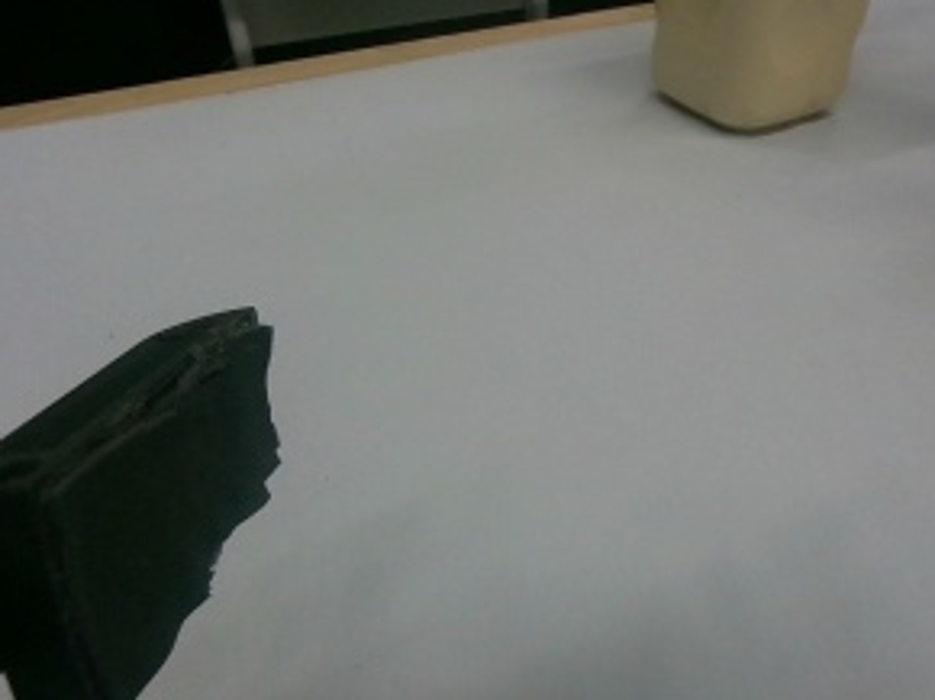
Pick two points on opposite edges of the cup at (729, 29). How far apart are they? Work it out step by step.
Real size ≈ 9.7 cm
Edge pixels: (656, 29), (859, 29)
Size in pixels = 859 - 656 = 203 px
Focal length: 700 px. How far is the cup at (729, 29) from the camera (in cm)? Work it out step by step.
Distance = focal length * real size / size in pixels = 700 * 9.7 / 203 = 33.4 cm
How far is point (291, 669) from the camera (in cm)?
14.3
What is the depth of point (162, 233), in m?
0.271
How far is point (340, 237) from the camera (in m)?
0.271
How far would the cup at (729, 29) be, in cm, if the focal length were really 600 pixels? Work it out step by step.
Distance = focal length * real size / size in pixels = 600 * 9.7 / 203 = 28.7 cm
